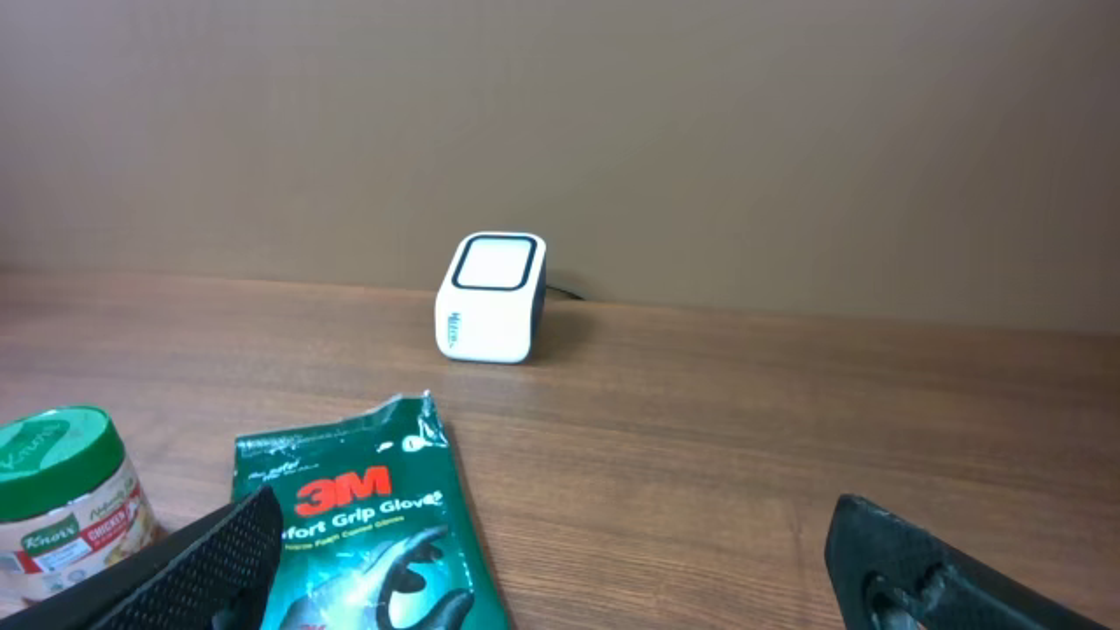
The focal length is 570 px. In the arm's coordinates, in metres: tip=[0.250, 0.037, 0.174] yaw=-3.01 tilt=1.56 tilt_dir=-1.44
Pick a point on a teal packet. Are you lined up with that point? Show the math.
Teal packet: at (382, 566)
Where the gripper would land if lowered straight down: below the image
Offset right in the image ≈ -0.092 m
Offset up in the image ≈ 0.138 m
Image right, in the arm's axes = (cos(yaw), sin(yaw)) = (cos(-3.01), sin(-3.01)) = (-0.991, -0.131)
Image up, in the arm's axes = (-sin(yaw), cos(yaw)) = (0.131, -0.991)
Move = offset right · image right + offset up · image up = -0.092 · (-0.991, -0.131) + 0.138 · (0.131, -0.991) = (0.109, -0.125) m
Goal = tip + move = (0.250, 0.037) + (0.109, -0.125) = (0.359, -0.088) m
Length of the move = √(0.109² + (-0.125)²) = 0.166 m
Lined up (within 0.02 m)? 0.166 ≥ 0.02, so no
